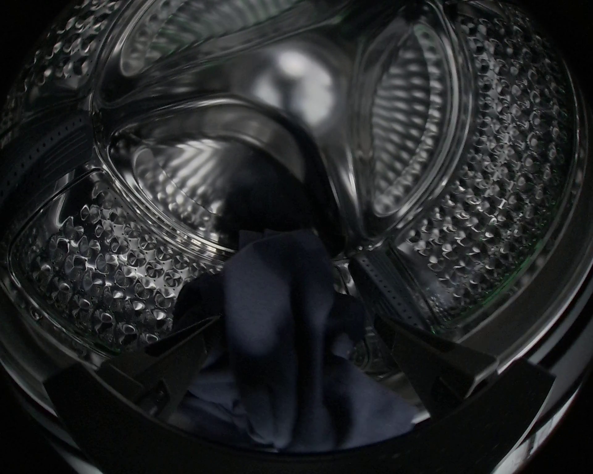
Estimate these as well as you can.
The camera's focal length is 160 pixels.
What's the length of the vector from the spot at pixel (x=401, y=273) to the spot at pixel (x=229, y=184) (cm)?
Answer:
Looks like 26.2cm.
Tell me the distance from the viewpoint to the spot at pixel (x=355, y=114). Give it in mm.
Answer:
Depth: 122mm.
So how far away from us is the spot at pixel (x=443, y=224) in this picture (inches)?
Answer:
I'd estimate 7.1in.
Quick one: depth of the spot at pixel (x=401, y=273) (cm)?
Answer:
20.3cm.
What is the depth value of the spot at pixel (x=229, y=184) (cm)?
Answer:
The camera is 18.2cm from the spot at pixel (x=229, y=184).
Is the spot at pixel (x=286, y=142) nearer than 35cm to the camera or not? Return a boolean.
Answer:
True
